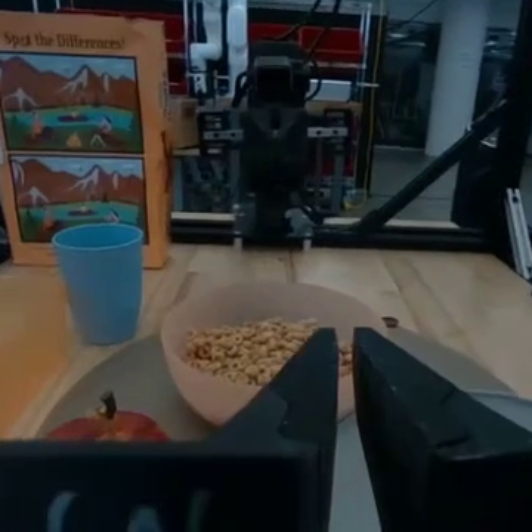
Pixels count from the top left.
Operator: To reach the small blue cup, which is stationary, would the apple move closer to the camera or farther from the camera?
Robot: Farther.
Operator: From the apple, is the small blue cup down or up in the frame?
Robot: Up.
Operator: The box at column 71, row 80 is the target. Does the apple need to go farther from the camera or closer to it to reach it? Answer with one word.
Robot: Farther.
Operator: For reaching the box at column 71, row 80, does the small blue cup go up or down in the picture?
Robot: Up.
